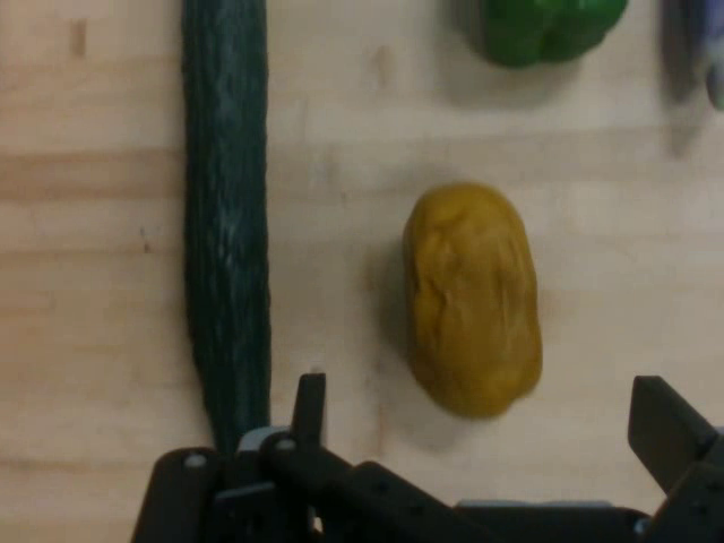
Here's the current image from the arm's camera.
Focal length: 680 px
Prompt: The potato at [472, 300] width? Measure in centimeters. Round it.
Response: approximately 5 cm

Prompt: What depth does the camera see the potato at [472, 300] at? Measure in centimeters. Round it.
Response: approximately 25 cm

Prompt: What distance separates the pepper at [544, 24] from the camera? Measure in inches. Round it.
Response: approximately 11 in

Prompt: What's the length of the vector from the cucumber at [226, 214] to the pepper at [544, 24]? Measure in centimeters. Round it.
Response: approximately 15 cm

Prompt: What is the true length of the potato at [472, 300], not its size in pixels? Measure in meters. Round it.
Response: approximately 0.09 m

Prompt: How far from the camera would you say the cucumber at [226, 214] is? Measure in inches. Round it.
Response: approximately 11 in

